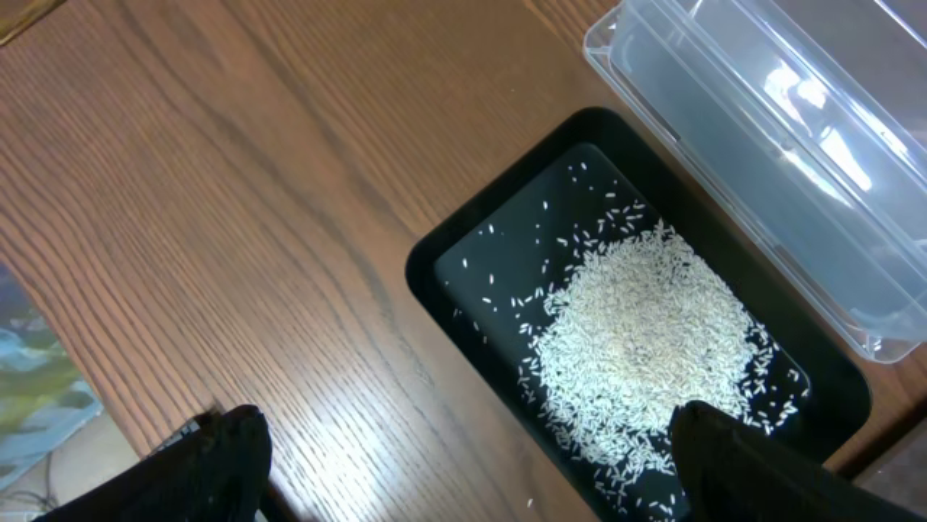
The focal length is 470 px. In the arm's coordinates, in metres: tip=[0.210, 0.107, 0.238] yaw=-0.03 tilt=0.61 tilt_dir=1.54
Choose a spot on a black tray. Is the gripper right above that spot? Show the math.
Black tray: at (594, 151)
Where the gripper would land: (465, 360)
Gap right in the picture ≈ 0.096 m
Gap up in the picture ≈ 0.156 m
Picture right, in the arm's axes = (cos(yaw), sin(yaw)) = (cos(-0.03), sin(-0.03)) = (1.000, -0.030)
Picture up, in the arm's axes = (-sin(yaw), cos(yaw)) = (0.030, 1.000)
Move = gap right * picture right + gap up * picture up = 0.096 * (1.000, -0.030) + 0.156 * (0.030, 1.000) = (0.101, 0.153) m
Target = tip + move = (0.210, 0.107) + (0.101, 0.153) = (0.311, 0.260) m
Distance to move = sqrt(0.101^2 + 0.153^2) = 0.183 m
Lined up (within 0.02 m)? 0.183 >= 0.02, so no
